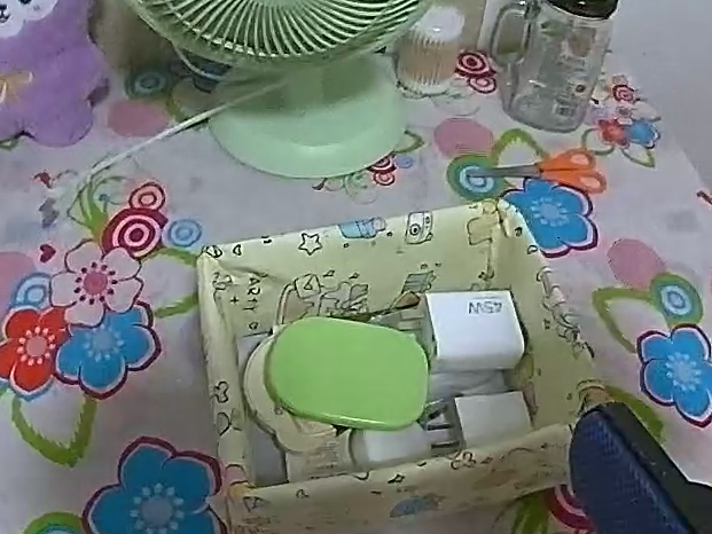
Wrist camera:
[request] Because of the purple plush rabbit, which side of the frame is the risky lane, right or left?
[reply] left
[request] Turn this picture upside down. Is the cotton-swab jar then on the left or right of the purple plush rabbit?
[reply] left
